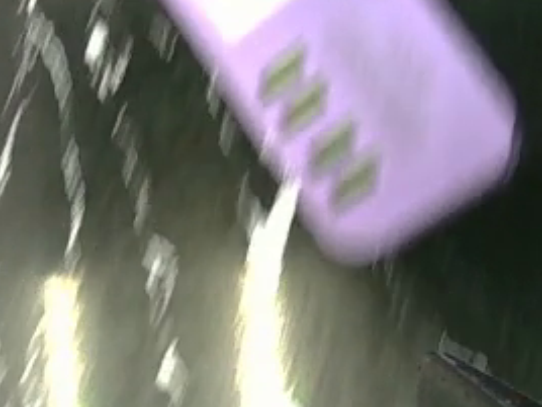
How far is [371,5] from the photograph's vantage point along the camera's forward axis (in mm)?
189

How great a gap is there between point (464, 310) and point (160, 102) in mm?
107

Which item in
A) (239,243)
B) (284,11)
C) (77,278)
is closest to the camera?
(284,11)

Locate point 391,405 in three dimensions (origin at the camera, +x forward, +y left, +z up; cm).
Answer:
(21.9, -3.3, -5.6)

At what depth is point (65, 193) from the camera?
25.7cm

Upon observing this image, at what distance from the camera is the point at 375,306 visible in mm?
220

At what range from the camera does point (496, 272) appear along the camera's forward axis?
0.208 m

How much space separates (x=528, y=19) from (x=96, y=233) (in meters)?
0.140

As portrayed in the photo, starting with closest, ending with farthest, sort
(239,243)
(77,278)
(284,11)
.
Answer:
(284,11), (239,243), (77,278)

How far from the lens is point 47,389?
0.262 metres

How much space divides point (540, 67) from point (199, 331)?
119 mm

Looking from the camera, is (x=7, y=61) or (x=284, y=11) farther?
(x=7, y=61)

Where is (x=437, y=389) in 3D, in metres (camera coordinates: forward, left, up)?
(0.136, -0.028, -0.032)

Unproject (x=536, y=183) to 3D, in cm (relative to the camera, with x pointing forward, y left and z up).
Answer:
(20.4, -6.6, 0.5)

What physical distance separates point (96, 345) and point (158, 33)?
0.332 feet

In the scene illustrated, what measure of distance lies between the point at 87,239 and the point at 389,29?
0.393 ft

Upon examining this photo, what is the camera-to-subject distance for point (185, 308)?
242 millimetres

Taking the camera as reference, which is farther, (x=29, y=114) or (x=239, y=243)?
(x=29, y=114)

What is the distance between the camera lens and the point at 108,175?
0.823ft

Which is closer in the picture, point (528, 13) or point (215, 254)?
point (528, 13)

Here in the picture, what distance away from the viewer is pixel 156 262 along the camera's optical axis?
245 mm

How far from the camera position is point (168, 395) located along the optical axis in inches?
9.64

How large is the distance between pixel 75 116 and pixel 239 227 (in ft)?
0.221
